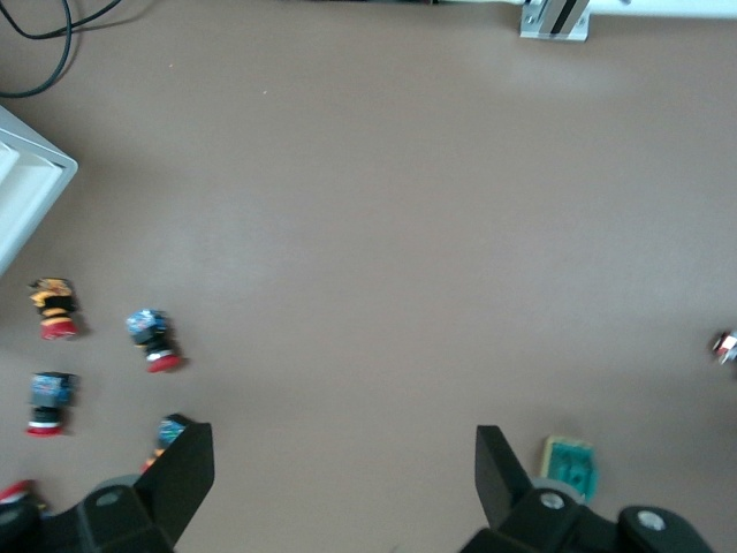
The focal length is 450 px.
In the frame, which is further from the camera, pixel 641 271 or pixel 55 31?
pixel 55 31

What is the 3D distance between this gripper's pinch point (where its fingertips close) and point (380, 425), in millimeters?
401

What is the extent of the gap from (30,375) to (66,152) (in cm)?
30.4

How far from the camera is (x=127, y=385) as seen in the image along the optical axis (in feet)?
1.904

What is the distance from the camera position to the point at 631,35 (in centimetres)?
54.1

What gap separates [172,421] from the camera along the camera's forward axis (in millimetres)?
545

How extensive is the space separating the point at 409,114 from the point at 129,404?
0.520 metres

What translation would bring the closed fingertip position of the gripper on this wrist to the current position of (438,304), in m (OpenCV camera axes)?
(0.091, -0.034, 0.385)

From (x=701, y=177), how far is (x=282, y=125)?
518 mm

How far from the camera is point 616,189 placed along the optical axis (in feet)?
1.758

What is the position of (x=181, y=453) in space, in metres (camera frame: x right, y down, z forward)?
(-0.055, 0.050, 0.129)

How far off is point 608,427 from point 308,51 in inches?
23.59

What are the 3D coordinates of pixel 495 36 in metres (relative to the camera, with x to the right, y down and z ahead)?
(0.155, -0.307, 0.555)

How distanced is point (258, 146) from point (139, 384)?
1.134 feet

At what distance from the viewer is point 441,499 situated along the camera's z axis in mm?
537

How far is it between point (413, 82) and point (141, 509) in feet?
1.842

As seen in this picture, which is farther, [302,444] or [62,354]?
[62,354]

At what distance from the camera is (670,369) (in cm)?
52.2

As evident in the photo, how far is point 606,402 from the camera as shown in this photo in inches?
20.72

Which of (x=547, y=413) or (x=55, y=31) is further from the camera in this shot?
(x=55, y=31)

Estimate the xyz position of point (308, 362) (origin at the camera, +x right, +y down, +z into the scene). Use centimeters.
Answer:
(-8.0, 10.1, 56.0)

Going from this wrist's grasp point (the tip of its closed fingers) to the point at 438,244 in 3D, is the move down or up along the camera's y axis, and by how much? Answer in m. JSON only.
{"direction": "up", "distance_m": 0.107}

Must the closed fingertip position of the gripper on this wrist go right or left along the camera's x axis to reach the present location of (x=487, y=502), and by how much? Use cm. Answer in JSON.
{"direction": "right", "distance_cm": 4.5}

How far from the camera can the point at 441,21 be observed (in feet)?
1.845

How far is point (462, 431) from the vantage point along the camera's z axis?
53.9 cm
